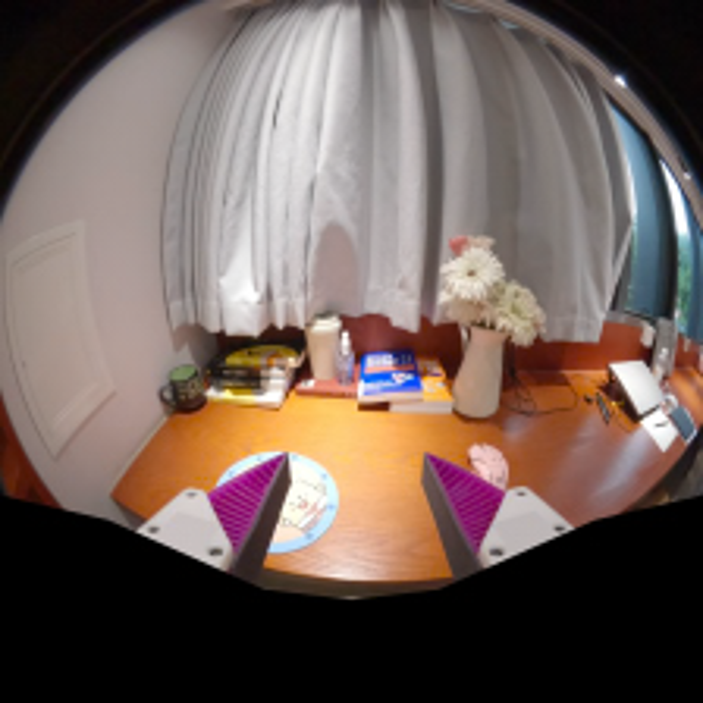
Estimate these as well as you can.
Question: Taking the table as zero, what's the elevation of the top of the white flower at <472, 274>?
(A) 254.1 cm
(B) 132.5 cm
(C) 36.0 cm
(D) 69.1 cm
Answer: C

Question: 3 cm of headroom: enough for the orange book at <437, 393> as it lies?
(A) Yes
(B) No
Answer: B

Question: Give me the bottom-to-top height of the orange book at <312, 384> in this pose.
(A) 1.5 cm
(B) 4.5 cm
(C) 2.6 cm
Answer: C

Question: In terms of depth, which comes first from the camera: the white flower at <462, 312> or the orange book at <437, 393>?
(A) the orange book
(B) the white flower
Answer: B

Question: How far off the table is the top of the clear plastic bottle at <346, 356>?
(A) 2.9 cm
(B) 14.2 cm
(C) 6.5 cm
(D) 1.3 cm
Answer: B

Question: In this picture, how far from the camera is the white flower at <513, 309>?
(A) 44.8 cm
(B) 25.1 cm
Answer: A

